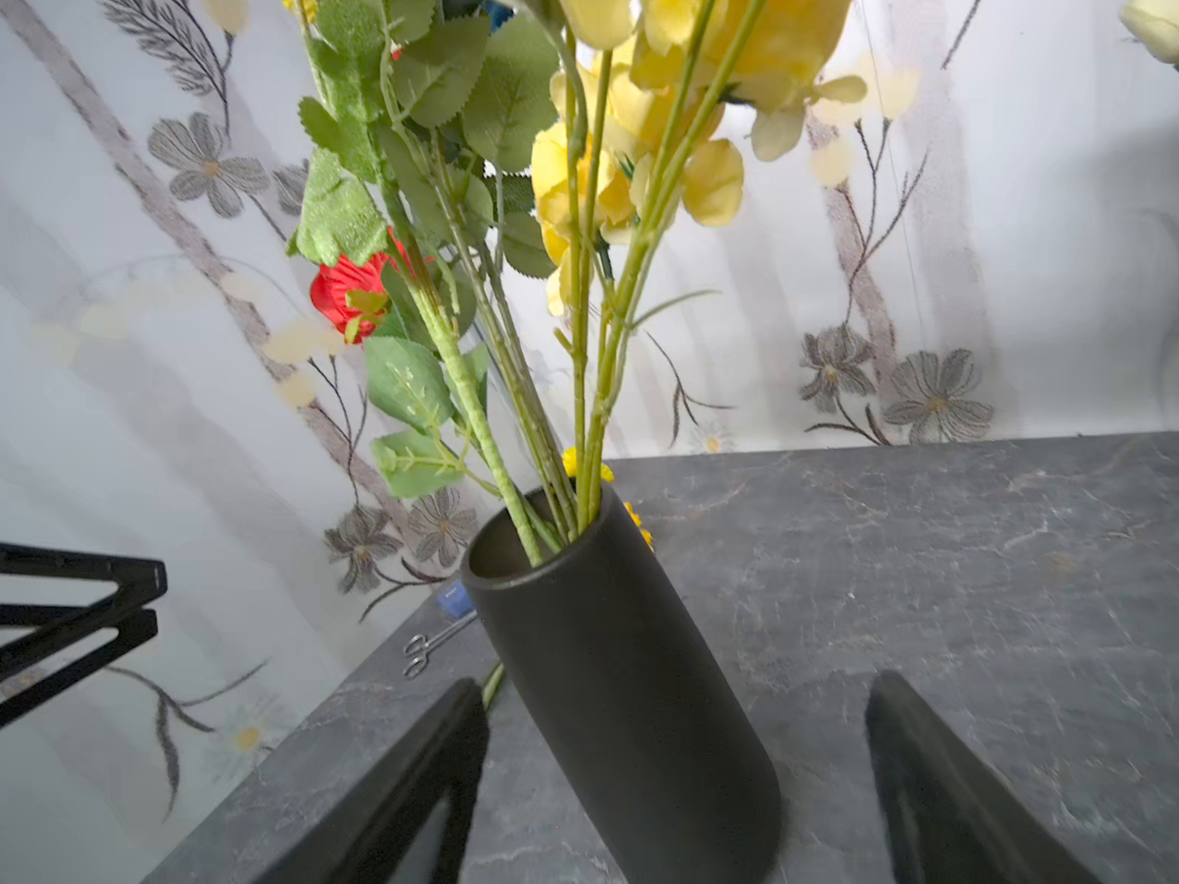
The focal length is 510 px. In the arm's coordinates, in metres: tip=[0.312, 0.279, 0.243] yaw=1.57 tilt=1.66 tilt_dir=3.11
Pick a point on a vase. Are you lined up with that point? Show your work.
Vase: at (621, 684)
Where the gripper would land if lowered vertically: below the image
Gap right in the image ≈ -0.054 m
Gap up in the image ≈ 0.088 m
Image right, in the arm's axes = (cos(yaw), sin(yaw)) = (cos(1.57), sin(1.57)) = (0.001, 1.000)
Image up, in the arm's axes = (-sin(yaw), cos(yaw)) = (-1.000, 0.001)
Move = gap right × image right + gap up × image up = -0.054 × (0.001, 1.000) + 0.088 × (-1.000, 0.001) = (-0.088, -0.054) m
Goal = tip + move = (0.312, 0.279) + (-0.088, -0.054) = (0.224, 0.225) m
Distance to move = √((-0.088)² + (-0.054)²) = 0.103 m
Lined up (within 0.02 m)? 0.103 ≥ 0.02, so no
